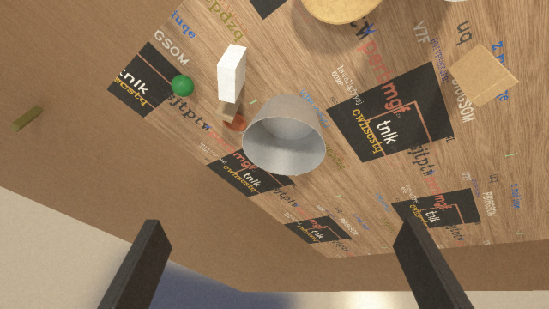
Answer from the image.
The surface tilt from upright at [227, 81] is 90 degrees.
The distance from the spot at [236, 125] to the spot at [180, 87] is 146 mm.
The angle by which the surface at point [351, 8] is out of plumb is 49 degrees.
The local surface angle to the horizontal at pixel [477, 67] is 90 degrees.
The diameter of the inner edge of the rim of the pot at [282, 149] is 159 mm.
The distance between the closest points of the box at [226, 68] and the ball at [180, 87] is 74 mm.
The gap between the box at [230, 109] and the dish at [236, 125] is 11 mm.
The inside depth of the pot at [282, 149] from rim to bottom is 91 mm.
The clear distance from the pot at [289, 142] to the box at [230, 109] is 34 mm.
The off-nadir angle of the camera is 49 degrees.
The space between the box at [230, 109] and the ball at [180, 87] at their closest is 59 mm.
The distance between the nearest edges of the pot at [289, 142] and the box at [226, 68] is 44 mm.
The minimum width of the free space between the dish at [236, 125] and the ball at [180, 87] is 78 mm.
